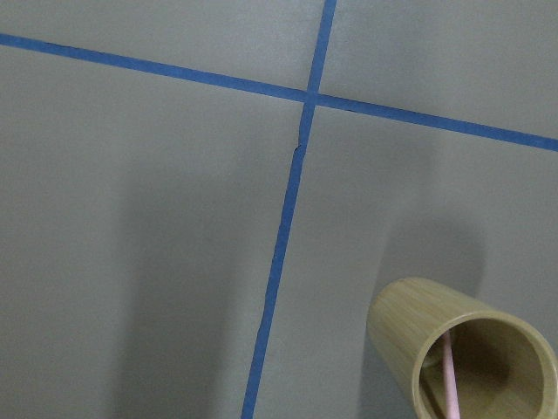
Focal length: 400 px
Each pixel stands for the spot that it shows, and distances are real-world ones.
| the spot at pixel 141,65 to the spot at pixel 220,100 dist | 76 mm |
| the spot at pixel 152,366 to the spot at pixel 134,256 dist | 97 mm |
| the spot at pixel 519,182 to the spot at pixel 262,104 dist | 232 mm |
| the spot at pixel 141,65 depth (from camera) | 355 mm |
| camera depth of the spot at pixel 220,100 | 354 mm |
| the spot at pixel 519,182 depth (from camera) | 348 mm |
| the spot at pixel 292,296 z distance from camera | 351 mm |
